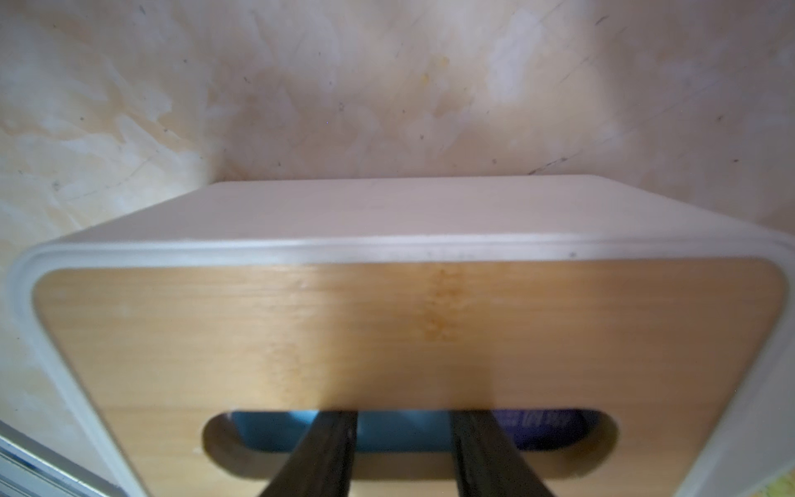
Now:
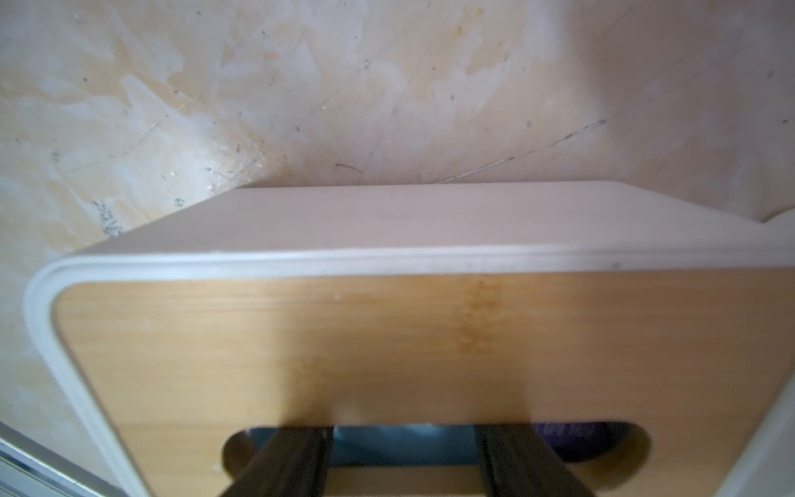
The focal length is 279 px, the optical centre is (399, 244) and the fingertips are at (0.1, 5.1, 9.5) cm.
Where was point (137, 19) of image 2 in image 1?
[129, 65]
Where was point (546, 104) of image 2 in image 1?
[510, 144]
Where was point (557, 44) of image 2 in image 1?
[518, 91]
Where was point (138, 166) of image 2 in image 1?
[132, 195]
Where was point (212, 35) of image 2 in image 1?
[198, 81]
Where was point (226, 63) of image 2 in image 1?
[211, 105]
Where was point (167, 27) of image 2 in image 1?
[156, 73]
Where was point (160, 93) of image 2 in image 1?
[151, 131]
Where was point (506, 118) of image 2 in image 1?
[472, 156]
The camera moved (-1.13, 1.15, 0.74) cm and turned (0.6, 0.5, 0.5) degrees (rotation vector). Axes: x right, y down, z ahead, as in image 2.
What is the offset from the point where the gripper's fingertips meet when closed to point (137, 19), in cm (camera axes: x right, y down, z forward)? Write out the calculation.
Same point in image 1: (129, 65)
Lens distortion: small
Corrected for the turn = (129, 65) rotated by (-0.6, -0.5, -0.5) degrees = (125, 70)
Disparity in y = 70 - 19 = 51 px
Pixels from centre = 70 - 244 = -174 px
Depth = (focal length * move down - pixels from centre * move ahead) / disparity = (279 * 1.15 - (-174) * 0.74) / 51 = (320.85 - (-128.76)) / 51 = 449.61 / 51 = 8.8 cm
Right of the camera ~ -8.4 cm
Down from the camera ~ -6.7 cm
From the fingertips = (right, down, depth) - fingertips = (-8.4, -6.7, 8.8) - (0.1, 5.1, 9.5) = (-8.5, -11.8, -0.7) cm
Between the fingers? no
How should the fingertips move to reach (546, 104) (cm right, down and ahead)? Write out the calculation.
Same point in image 1: (510, 144)
Lens distortion: small
Corrected for the turn = (510, 144) rotated by (-0.6, -0.5, -0.5) degrees = (506, 147)
Disparity in y = 147 - 104 = 43 px
Pixels from centre = 147 - 244 = -97 px
Depth = (focal length * move down - pixels from centre * move ahead) / disparity = (279 * 1.15 - (-97) * 0.74) / 43 = (320.85 - (-71.78)) / 43 = 392.63 / 43 = 9.1 cm
Right of the camera ~ 4.8 cm
Down from the camera ~ -4.3 cm
From the fingertips = (right, down, depth) - fingertips = (4.8, -4.3, 9.1) - (0.1, 5.1, 9.5) = (4.7, -9.4, -0.4) cm
Between the fingers? no
